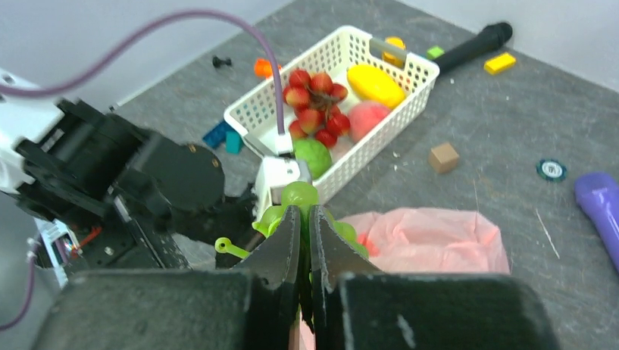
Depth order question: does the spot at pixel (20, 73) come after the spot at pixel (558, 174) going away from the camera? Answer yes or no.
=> yes
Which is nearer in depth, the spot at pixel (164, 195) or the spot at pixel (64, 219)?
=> the spot at pixel (164, 195)
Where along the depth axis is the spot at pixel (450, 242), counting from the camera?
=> about 15.0 in
